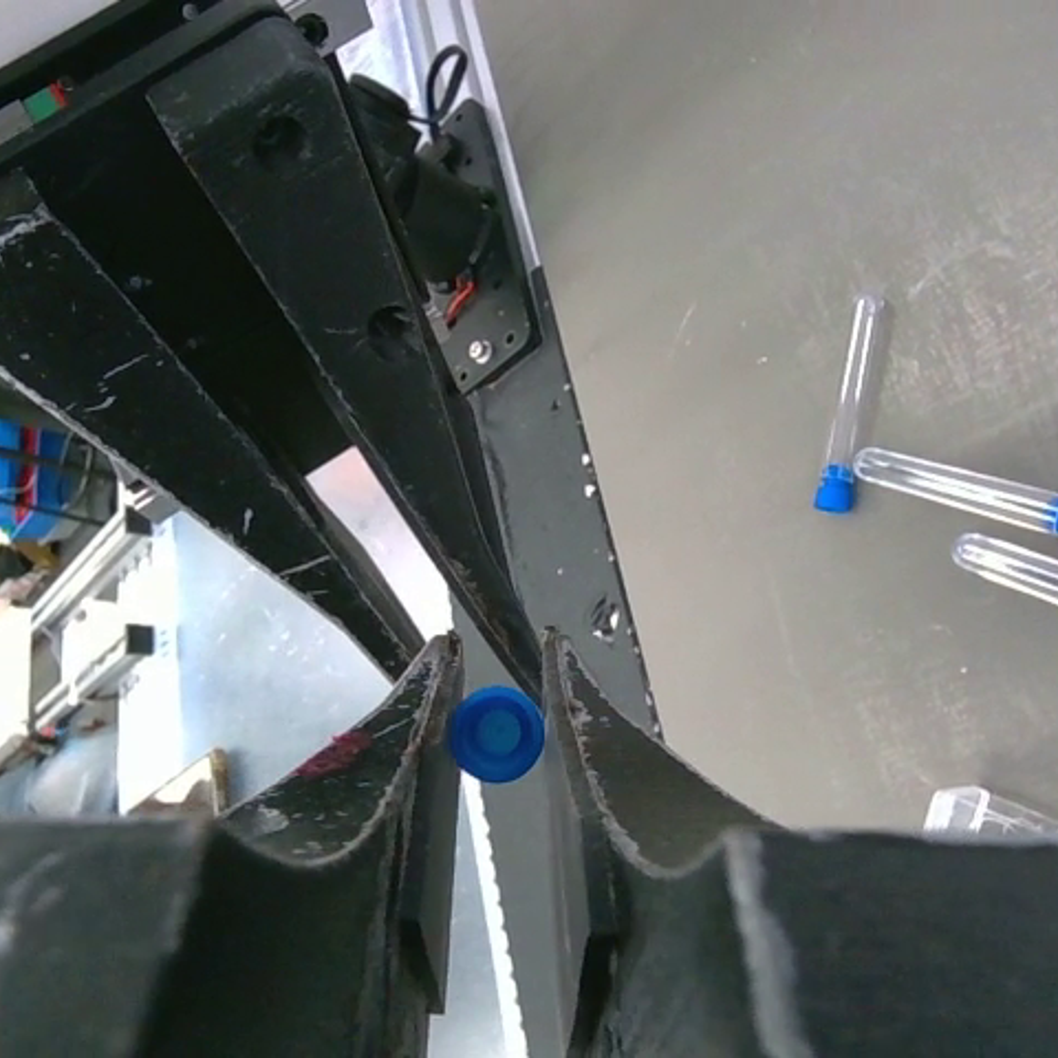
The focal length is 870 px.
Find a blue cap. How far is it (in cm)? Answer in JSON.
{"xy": [494, 726], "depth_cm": 12.4}
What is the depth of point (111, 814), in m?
0.779
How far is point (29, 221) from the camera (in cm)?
10.3
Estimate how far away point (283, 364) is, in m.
0.161
